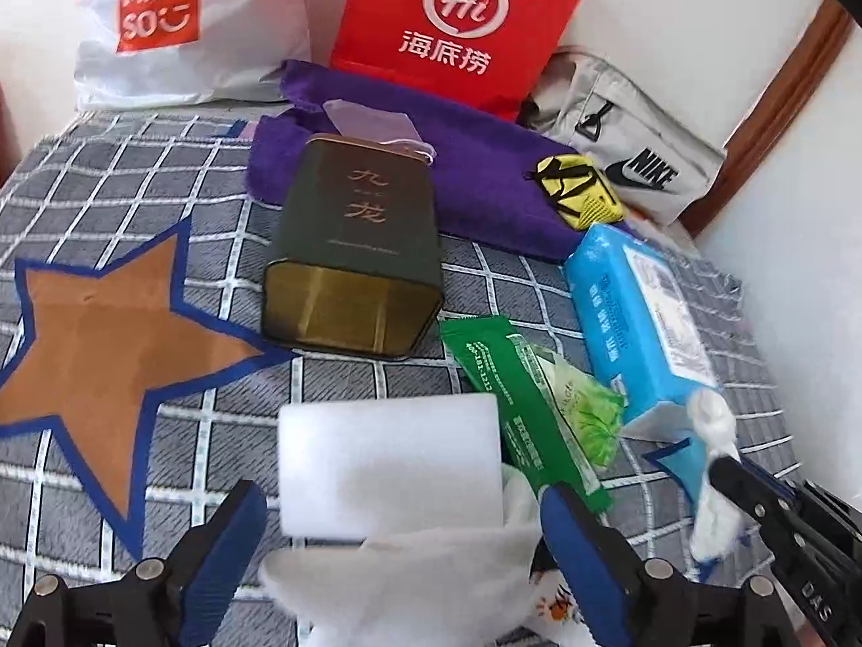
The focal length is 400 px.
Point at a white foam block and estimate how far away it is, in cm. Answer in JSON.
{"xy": [364, 468], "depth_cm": 13.5}
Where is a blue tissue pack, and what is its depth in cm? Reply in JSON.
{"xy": [645, 347], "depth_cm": 21.7}
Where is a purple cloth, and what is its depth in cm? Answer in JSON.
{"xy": [484, 199], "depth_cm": 26.7}
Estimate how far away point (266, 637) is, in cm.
13.2
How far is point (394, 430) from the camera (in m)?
0.138
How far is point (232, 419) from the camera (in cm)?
17.3
